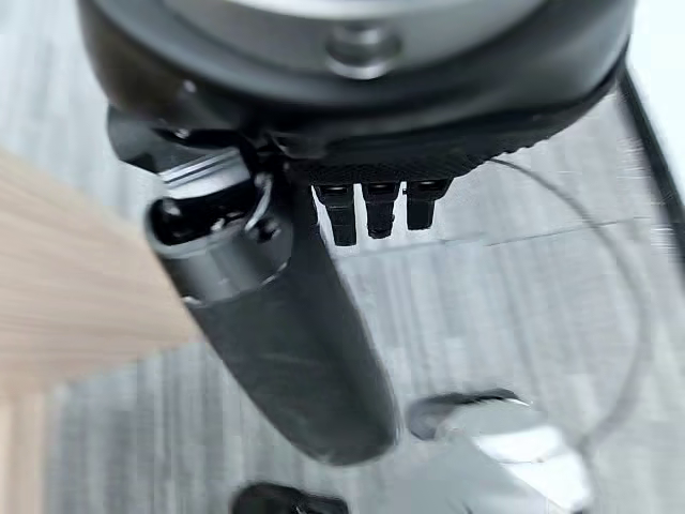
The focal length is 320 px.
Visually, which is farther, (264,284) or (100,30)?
(264,284)

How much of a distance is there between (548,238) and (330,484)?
0.638m

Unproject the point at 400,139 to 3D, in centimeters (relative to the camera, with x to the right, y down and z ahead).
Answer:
(1.2, -2.5, 6.4)

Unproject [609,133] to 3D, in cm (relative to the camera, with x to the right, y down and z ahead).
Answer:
(58.5, -29.3, 70.4)

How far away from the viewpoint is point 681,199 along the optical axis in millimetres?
631

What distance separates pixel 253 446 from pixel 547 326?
1.980 ft

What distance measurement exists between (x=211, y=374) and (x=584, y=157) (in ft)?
2.956

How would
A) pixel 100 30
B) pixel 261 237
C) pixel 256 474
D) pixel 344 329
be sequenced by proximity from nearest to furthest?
pixel 100 30 → pixel 261 237 → pixel 344 329 → pixel 256 474

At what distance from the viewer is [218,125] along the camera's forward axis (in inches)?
2.44

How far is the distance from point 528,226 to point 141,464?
0.897 meters

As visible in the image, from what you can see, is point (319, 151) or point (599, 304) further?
point (599, 304)

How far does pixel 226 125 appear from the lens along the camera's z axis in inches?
2.44

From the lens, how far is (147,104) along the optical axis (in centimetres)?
5.9

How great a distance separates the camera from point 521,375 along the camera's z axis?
1.990ft

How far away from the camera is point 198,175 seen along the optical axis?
73mm

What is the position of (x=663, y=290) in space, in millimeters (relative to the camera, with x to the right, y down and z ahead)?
(619, 44, 619)

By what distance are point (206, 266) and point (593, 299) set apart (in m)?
0.754

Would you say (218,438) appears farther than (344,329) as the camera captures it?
Yes

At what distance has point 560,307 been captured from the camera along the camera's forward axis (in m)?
0.623

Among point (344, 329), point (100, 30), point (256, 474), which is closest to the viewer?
point (100, 30)

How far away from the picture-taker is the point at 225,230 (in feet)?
0.248

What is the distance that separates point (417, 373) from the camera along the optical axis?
61.9cm

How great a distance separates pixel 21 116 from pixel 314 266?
1.169 m
